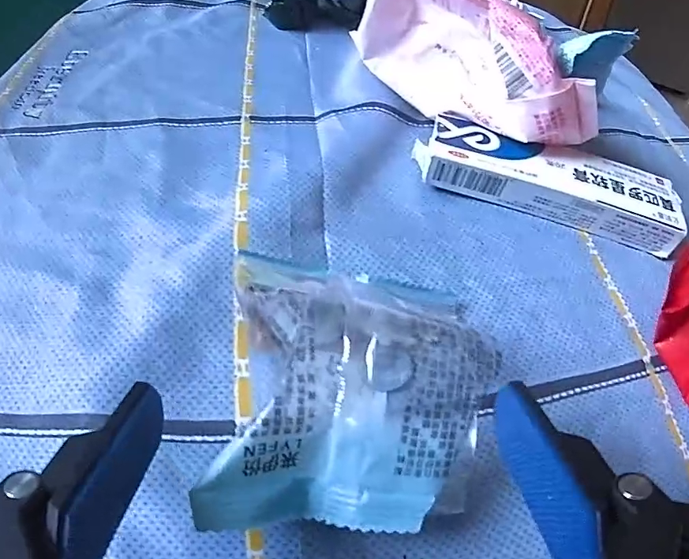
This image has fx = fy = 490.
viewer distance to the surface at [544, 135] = 7.8 in
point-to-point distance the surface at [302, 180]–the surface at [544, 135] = 4.4 in
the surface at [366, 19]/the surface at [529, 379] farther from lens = the surface at [366, 19]
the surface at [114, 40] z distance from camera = 11.2 in
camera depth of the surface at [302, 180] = 8.2 in
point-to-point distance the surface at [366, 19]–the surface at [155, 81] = 5.1 in
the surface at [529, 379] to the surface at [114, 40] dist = 13.0 in
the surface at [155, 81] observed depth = 10.0 in
